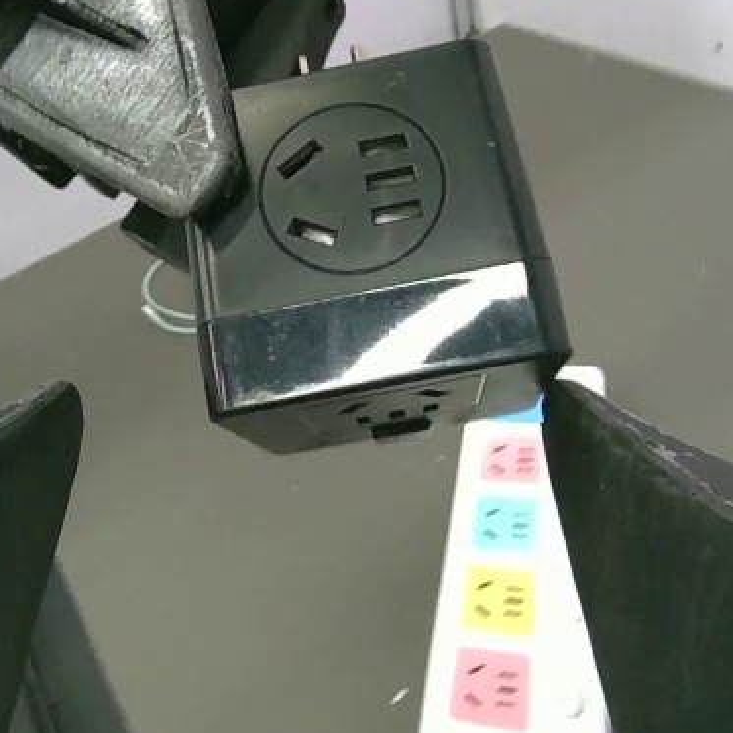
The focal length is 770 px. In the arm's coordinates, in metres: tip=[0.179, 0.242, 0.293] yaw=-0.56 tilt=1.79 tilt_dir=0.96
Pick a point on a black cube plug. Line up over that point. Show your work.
Black cube plug: at (376, 283)
Spot straight below the gripper: (310, 399)
Error right in the picture ≈ 0.017 m
Error up in the picture ≈ -0.008 m (measured in the arm's xy plane; from this camera angle, the point appears above the landing spot)
Picture right, in the arm's axes = (cos(yaw), sin(yaw)) = (cos(-0.56), sin(-0.56)) = (0.847, -0.531)
Picture up, in the arm's axes = (-sin(yaw), cos(yaw)) = (0.531, 0.847)
Move = error right × picture right + error up × picture up = 0.017 × (0.847, -0.531) + (-0.008) × (0.531, 0.847) = (0.010, -0.016) m
Goal = tip + move = (0.179, 0.242) + (0.010, -0.016) = (0.189, 0.226) m
Distance to move = √(0.010² + (-0.016)²) = 0.019 m
Lined up before moving (within 0.02 m)? 0.019 < 0.02, so yes
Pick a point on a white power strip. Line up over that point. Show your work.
White power strip: at (511, 673)
Spot straight below the gripper: (310, 399)
Error right in the picture ≈ 0.041 m
Error up in the picture ≈ 0.062 m (measured in the arm's xy plane; from this camera angle, the point appears below the landing spot)
Picture right, in the arm's axes = (cos(yaw), sin(yaw)) = (cos(-0.56), sin(-0.56)) = (0.847, -0.531)
Picture up, in the arm's axes = (-sin(yaw), cos(yaw)) = (0.531, 0.847)
Move = error right × picture right + error up × picture up = 0.041 × (0.847, -0.531) + 0.062 × (0.531, 0.847) = (0.068, 0.031) m
Goal = tip + move = (0.179, 0.242) + (0.068, 0.031) = (0.247, 0.273) m
Distance to move = √(0.068² + 0.031²) = 0.075 m
Lined up before moving (within 0.02 m)? 0.075 ≥ 0.02, so no
